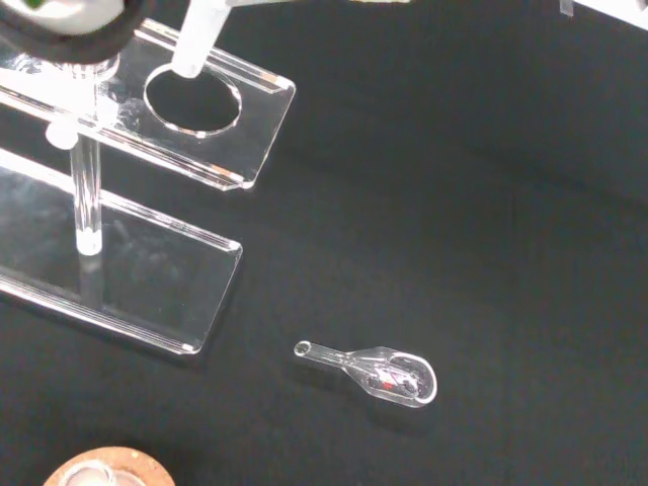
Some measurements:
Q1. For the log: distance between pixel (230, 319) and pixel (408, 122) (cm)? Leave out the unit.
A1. 28.2

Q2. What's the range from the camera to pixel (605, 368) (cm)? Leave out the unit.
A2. 52.3

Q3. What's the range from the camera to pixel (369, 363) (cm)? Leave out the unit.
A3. 44.9

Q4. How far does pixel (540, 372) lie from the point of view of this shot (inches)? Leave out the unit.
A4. 19.7

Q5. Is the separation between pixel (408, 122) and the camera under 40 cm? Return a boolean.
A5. False

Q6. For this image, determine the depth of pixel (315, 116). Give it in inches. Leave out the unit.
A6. 22.7

